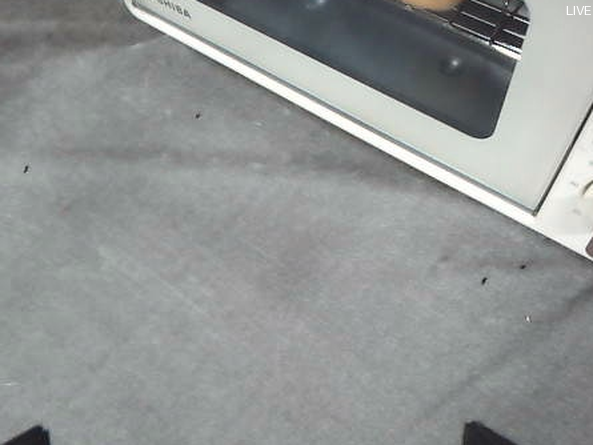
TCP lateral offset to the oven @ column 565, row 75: Right: 0.115 m
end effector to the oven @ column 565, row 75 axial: 0.137 m
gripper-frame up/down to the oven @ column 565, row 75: Up: 0.069 m
